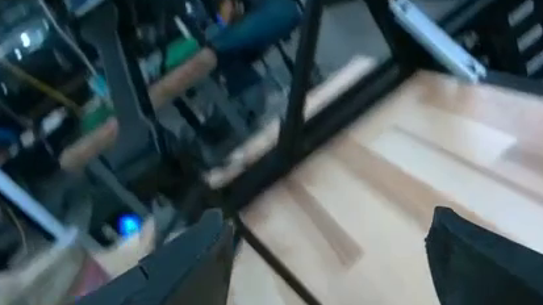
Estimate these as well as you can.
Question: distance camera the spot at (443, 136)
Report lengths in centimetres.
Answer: 44.8 cm

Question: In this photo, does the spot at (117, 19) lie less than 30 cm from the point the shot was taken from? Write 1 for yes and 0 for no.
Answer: 0

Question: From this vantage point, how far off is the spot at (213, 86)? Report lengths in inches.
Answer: 90.4 in

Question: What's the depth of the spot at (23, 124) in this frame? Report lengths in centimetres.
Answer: 386.9 cm

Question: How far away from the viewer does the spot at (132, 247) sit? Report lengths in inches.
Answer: 27.7 in

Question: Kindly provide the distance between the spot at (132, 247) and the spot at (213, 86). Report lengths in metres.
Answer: 1.675 m

